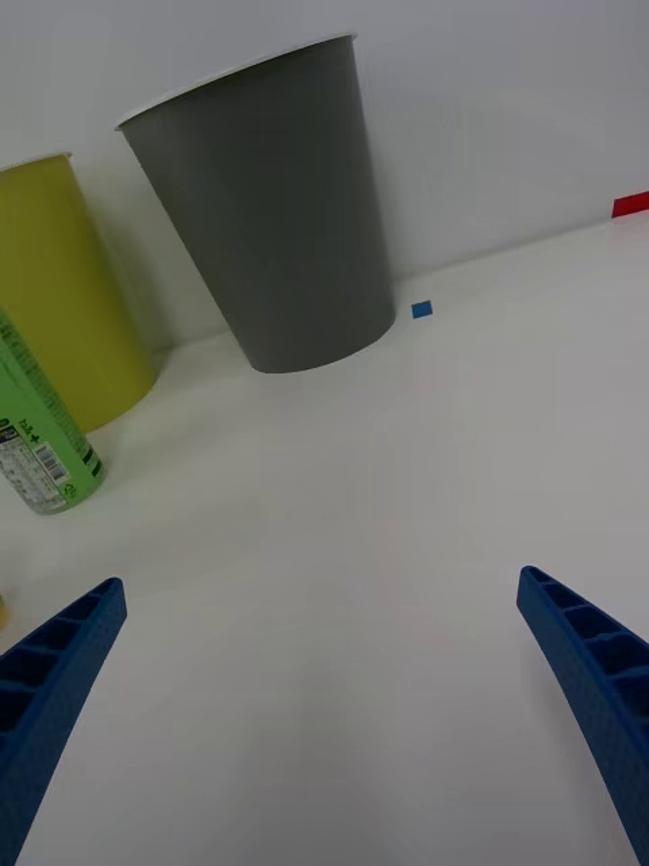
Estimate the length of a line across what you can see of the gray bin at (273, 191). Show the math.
True size ~ 22.7 cm
Edges: (231, 73), (338, 359)
Size in the image = sqrt((338 - 231)**2 + (359 - 73)**2) = 305 px
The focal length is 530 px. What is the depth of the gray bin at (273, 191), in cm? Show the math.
Distance from the camera = focal length * true size / size in the image = 530 * 22.7 / 305 = 39.4 cm
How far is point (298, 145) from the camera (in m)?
0.378
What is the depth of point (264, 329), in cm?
46.6
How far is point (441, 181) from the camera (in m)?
0.552
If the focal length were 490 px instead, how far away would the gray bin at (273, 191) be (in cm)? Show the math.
Distance from the camera = focal length * true size / size in the image = 490 * 22.7 / 305 = 36.5 cm
